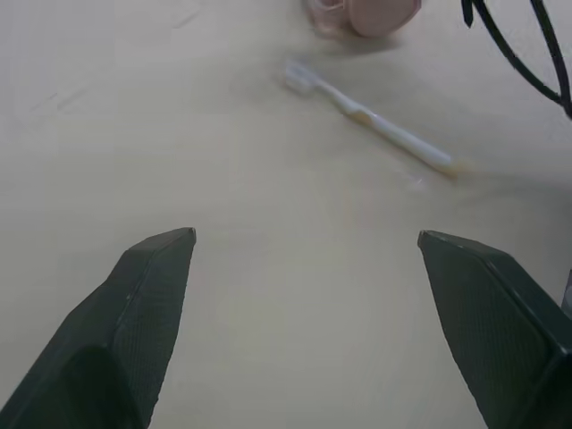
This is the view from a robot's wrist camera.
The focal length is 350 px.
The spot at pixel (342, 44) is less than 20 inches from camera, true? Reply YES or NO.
YES.
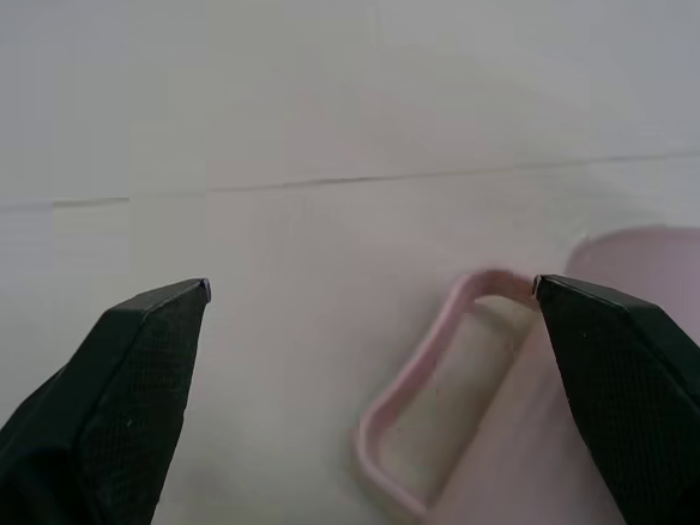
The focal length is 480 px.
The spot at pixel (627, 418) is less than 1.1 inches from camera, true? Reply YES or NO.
NO.
